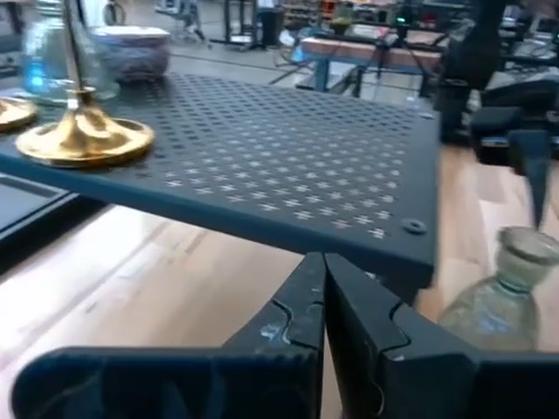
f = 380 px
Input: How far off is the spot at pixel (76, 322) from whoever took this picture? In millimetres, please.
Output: The camera is 275 mm from the spot at pixel (76, 322).
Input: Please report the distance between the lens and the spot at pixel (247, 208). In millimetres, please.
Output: The spot at pixel (247, 208) sits about 162 mm away.
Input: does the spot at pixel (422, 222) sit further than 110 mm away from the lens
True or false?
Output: true
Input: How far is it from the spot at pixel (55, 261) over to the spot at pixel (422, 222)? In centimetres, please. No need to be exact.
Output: Just about 31 cm.
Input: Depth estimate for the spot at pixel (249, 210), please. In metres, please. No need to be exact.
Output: Somewhere near 0.16 m.
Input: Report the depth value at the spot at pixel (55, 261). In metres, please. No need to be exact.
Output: About 0.33 m.
